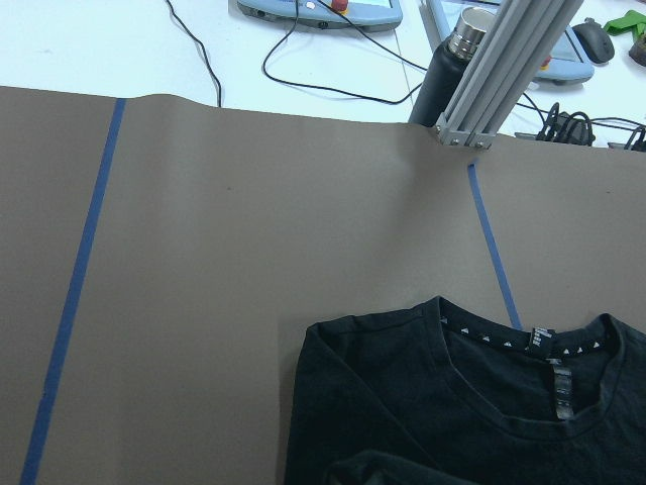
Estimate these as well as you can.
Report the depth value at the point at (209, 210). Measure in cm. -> It's 45.8 centimetres away.
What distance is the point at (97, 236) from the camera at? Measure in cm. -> The camera is 42.1 centimetres from the point at (97, 236).
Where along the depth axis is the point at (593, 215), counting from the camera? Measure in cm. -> Estimated at 55.7 centimetres.
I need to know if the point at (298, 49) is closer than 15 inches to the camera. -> Nope.
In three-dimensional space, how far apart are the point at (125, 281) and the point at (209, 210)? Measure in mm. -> Looks like 103 millimetres.
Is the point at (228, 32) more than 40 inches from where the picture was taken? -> Nope.
